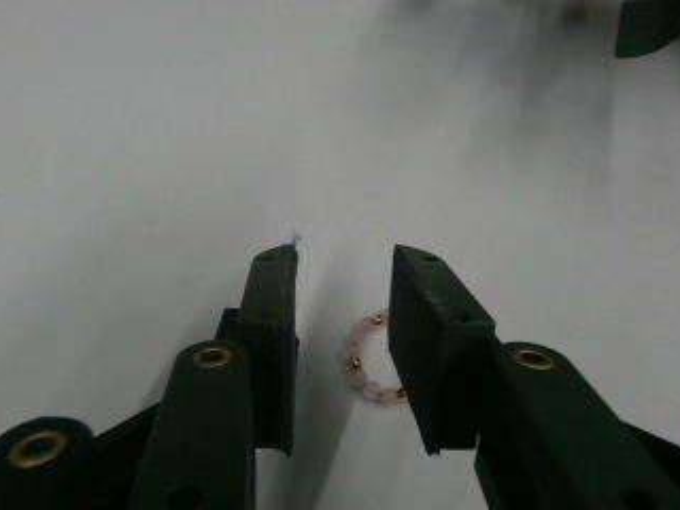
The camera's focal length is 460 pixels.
Please tell me the depth of the surface at column 400, row 455 as seen from the camera.
12.0 cm

Distance from the surface at column 90, row 20 to the surface at column 400, row 455?
21.0 cm

Where along the depth axis is the surface at column 113, row 345, counting from the camera?
12.1 cm

From where this photo was taken, how far away is the surface at column 130, row 451?
6.4 cm

what is distance between the surface at column 406, row 315 and the surface at column 130, row 451
5.4 cm

